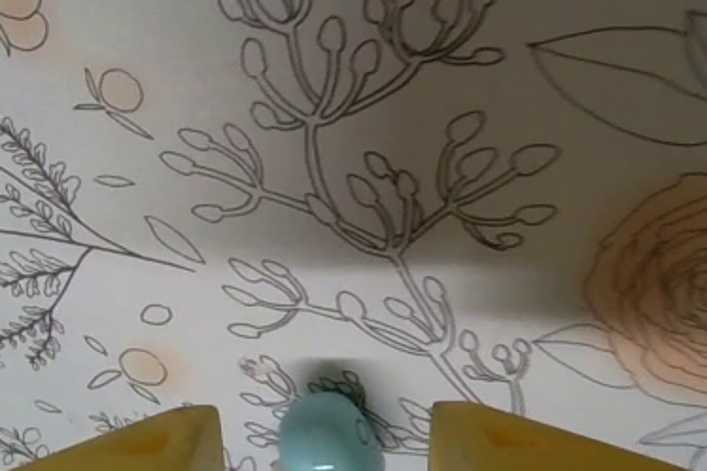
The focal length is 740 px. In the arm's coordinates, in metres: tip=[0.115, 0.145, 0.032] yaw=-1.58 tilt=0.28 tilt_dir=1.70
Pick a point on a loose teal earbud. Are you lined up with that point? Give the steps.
Loose teal earbud: pixel (331, 449)
Going straight down, the gripper lands at: (367, 313)
Error right in the picture ≈ -0.003 m
Error up in the picture ≈ -0.020 m
Picture right, in the arm's axes = (cos(yaw), sin(yaw)) = (cos(-1.58), sin(-1.58)) = (-0.009, -1.000)
Picture up, in the arm's axes = (-sin(yaw), cos(yaw)) = (1.000, -0.009)
Move = error right × picture right + error up × picture up = -0.003 × (-0.009, -1.000) + (-0.020) × (1.000, -0.009) = (-0.020, 0.003) m
Goal = tip + move = (0.115, 0.145) + (-0.020, 0.003) = (0.095, 0.148) m
Distance to move = √((-0.020)² + 0.003²) = 0.02022 m
Lined up (within 0.02 m)? 0.02022 ≥ 0.02, so no
